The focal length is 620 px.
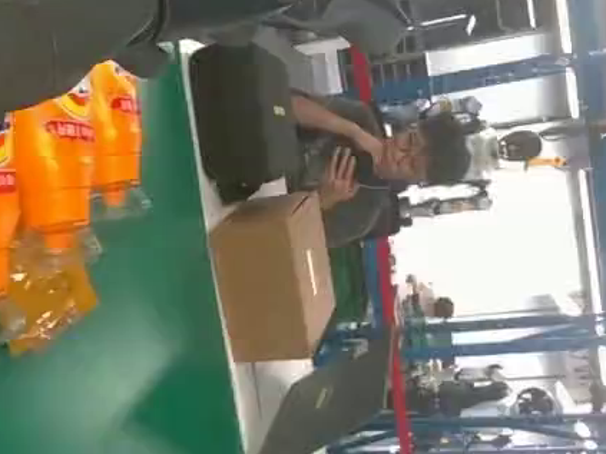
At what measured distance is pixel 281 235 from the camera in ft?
2.83

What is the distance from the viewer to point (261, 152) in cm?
88.2

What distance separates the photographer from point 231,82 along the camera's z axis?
2.864ft

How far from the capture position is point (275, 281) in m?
0.87
